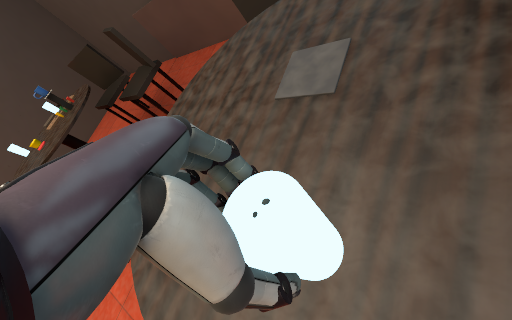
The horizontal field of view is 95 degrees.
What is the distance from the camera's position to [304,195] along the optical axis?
14.5 centimetres

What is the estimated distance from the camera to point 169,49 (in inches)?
129.43

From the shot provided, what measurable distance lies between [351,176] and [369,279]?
0.457 feet

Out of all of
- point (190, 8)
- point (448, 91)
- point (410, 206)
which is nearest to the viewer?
point (410, 206)

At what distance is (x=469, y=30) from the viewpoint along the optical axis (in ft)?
1.173

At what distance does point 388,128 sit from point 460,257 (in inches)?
7.34

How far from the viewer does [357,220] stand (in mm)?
325

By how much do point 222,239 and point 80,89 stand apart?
2.641 metres

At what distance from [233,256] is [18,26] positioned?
4.989 m

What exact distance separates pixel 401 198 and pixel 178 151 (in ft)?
1.003

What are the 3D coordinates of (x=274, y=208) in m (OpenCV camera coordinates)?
(0.016, 0.043, 0.209)

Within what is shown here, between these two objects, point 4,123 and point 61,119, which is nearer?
point 61,119

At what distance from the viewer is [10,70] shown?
3.286 m

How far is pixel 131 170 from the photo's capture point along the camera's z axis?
75 mm

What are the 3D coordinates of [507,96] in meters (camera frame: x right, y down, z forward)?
(0.310, -0.078, 0.292)

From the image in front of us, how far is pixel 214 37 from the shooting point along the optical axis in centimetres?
276.2

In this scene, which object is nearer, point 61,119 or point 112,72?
point 61,119

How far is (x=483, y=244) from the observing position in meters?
0.246

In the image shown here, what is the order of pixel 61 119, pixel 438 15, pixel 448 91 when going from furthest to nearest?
pixel 61 119 → pixel 438 15 → pixel 448 91

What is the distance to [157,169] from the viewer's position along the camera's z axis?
3.45 inches

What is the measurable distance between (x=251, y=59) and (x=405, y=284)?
62.2 centimetres

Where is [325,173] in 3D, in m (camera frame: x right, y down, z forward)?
(0.113, 0.022, 0.384)

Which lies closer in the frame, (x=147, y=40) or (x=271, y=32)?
(x=271, y=32)
